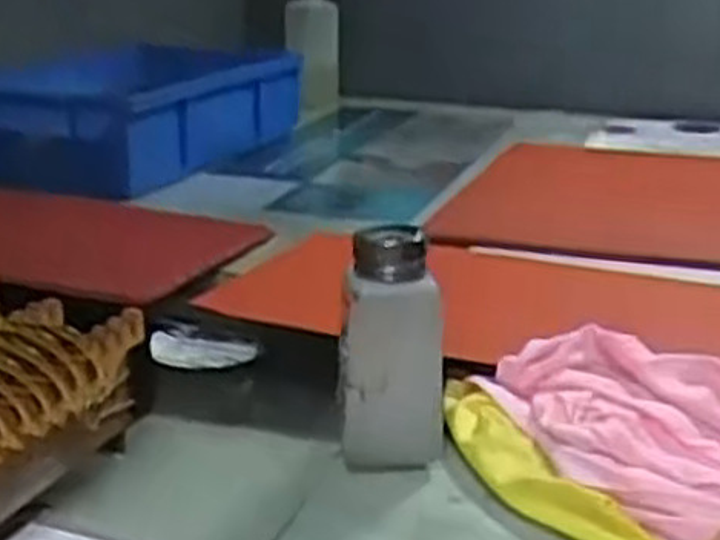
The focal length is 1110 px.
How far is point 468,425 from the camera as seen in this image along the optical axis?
632mm

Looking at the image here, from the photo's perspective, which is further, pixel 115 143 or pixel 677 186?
pixel 677 186

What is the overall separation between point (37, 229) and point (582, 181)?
1.894 ft

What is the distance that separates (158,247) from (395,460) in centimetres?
45.8

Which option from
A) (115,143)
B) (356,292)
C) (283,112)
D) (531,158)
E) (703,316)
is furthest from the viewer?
(283,112)

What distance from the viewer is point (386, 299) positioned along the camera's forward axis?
0.580m

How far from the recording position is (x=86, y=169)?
108.6 cm

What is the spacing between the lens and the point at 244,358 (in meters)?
0.764

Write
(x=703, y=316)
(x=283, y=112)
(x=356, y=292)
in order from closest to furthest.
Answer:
(x=356, y=292) → (x=703, y=316) → (x=283, y=112)

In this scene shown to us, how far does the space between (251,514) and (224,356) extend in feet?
0.703

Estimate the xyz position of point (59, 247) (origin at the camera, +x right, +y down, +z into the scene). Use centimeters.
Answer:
(-28.2, -2.1, 103.5)

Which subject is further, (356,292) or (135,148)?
(135,148)

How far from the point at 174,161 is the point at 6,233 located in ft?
0.585

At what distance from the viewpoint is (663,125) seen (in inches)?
54.34

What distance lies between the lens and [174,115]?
1.110 meters

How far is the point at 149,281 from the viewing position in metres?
1.015

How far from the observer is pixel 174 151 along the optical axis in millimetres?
1118

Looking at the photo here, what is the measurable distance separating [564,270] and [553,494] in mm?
351

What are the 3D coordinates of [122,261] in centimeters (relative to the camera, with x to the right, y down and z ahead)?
(-21.8, -0.8, 101.4)

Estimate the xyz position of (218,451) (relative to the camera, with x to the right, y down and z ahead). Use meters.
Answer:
(-0.078, 0.101, 0.614)

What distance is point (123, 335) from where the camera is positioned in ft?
1.984

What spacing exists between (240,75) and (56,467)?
77.3 cm

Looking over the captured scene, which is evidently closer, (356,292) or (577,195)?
(356,292)
